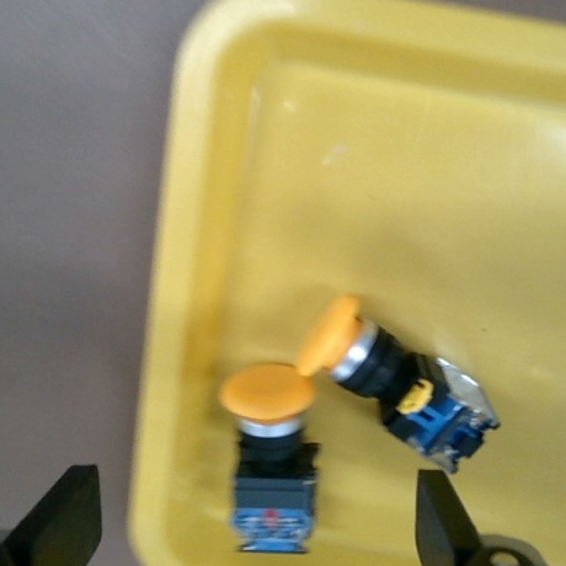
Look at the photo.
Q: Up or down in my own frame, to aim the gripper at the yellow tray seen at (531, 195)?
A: up
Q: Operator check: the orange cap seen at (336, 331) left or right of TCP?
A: right
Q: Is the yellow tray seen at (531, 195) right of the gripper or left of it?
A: right
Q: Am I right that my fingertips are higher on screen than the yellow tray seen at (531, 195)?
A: no
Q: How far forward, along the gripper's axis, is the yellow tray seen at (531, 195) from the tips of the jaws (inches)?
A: around 3 inches
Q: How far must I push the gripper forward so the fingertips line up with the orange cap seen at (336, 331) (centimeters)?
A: around 6 centimeters
